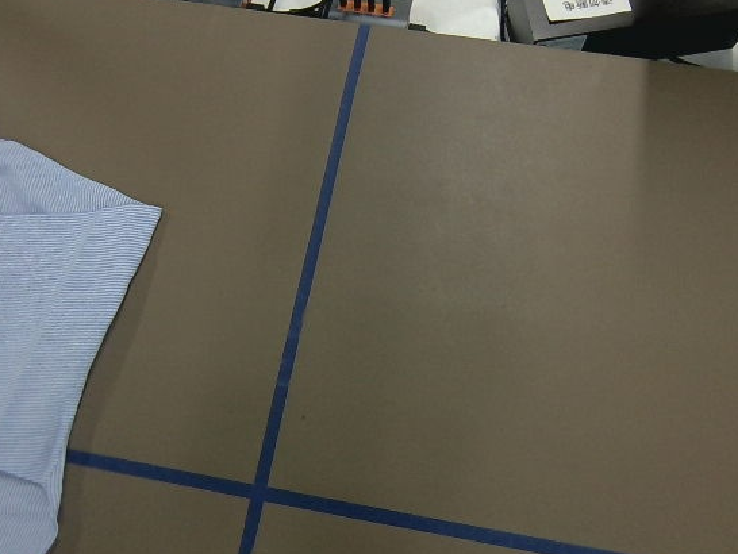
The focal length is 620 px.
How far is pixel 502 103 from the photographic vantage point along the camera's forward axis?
1.723 feet

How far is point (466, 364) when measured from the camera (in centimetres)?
46.9

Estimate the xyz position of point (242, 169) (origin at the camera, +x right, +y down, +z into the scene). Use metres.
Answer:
(-0.105, -0.090, 0.520)

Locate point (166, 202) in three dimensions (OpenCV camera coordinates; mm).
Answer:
(-166, -62, 515)

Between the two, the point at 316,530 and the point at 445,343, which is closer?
the point at 316,530

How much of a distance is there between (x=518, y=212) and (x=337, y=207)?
14.6 cm

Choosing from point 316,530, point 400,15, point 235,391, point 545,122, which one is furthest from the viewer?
point 400,15

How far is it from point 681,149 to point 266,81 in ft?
1.158

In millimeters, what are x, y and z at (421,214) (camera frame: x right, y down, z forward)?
(42, -51, 502)

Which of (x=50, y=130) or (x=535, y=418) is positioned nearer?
(x=535, y=418)

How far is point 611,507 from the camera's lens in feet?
1.438

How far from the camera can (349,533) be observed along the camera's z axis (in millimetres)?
441

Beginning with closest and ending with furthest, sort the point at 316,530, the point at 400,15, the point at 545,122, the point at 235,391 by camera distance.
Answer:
the point at 316,530, the point at 235,391, the point at 545,122, the point at 400,15

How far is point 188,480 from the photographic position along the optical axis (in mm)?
455

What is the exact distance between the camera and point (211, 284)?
1.623 ft

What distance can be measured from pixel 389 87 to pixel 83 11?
0.291m

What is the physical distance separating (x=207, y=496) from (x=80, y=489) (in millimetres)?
93

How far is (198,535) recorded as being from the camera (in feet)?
1.460

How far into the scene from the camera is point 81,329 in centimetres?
48.5

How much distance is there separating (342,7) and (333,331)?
35.6 cm

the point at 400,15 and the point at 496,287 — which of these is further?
the point at 400,15

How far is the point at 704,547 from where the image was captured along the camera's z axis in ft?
1.406

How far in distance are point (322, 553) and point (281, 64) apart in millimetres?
395
